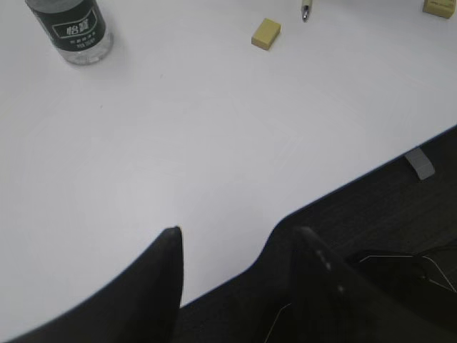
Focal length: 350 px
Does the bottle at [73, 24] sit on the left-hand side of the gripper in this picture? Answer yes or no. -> Yes
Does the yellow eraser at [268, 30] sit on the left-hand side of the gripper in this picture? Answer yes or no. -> No
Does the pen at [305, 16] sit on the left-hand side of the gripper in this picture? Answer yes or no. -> No
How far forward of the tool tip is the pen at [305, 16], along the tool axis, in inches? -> Approx. 13.4 in
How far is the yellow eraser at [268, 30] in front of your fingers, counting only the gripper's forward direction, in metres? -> Approx. 0.312 m
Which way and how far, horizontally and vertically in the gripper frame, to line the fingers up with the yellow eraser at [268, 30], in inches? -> Right 1.5 in / up 2.7 in
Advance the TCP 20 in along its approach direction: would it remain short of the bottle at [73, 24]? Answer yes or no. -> No
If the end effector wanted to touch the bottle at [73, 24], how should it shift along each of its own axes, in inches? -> Left 5.7 in / up 2.9 in / forward 9.6 in
